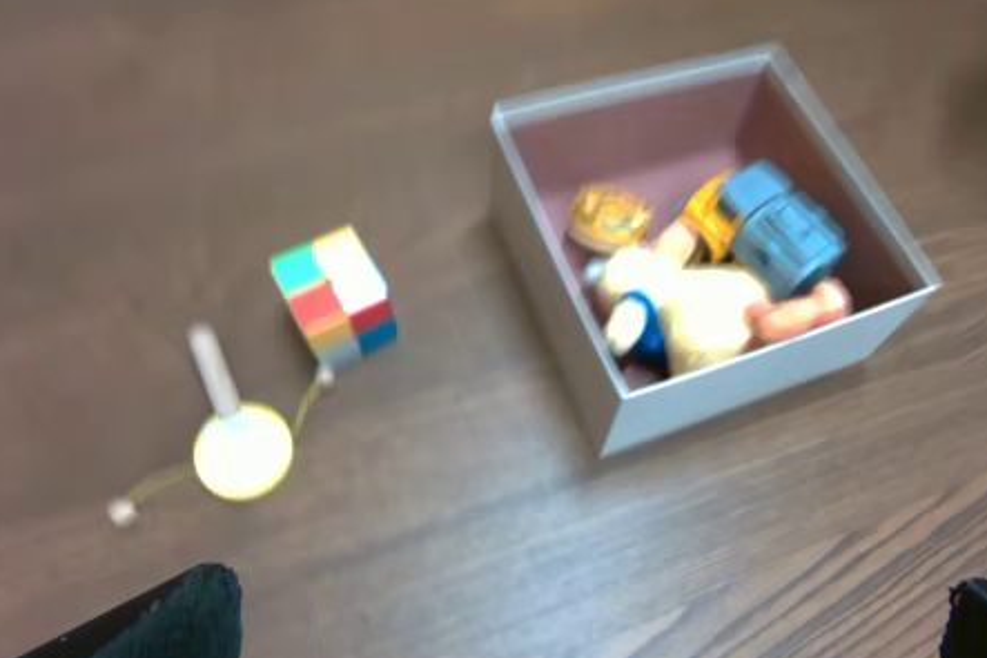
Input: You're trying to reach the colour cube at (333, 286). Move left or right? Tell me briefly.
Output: Hmm, left.
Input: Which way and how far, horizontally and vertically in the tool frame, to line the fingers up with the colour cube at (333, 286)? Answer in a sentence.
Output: To line the gripper up with the colour cube at (333, 286) in its own frame, it should move 143 mm left and 72 mm down.
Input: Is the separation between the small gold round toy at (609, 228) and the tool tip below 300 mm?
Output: No
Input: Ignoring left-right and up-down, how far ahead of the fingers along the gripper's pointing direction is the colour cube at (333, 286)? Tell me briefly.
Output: Roughly 297 mm.
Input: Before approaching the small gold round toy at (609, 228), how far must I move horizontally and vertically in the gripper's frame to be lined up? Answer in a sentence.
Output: It's 9 mm right and 59 mm down in the gripper's frame.
